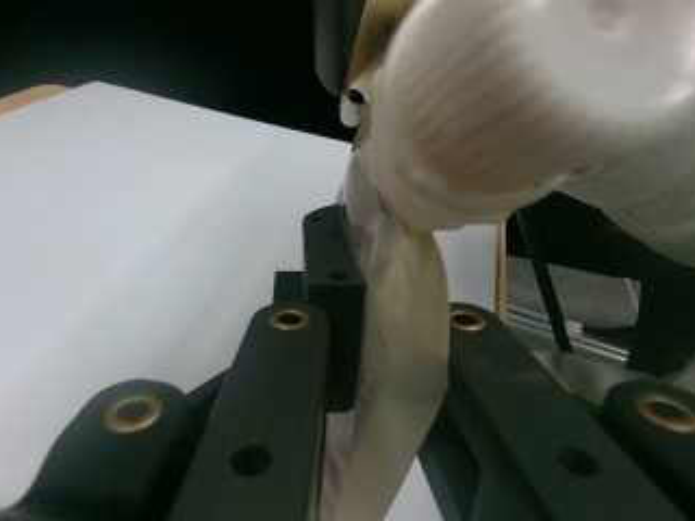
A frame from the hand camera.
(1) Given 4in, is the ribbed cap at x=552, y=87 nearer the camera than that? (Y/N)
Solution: Y.
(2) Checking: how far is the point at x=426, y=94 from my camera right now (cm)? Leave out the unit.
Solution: 6.1
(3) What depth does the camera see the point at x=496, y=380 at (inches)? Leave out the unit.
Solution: 2.6
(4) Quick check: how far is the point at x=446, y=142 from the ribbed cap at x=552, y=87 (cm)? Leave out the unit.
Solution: 1.4
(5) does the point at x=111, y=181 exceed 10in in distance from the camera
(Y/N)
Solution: Y.
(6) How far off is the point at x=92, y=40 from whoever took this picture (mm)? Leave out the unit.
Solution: 1155
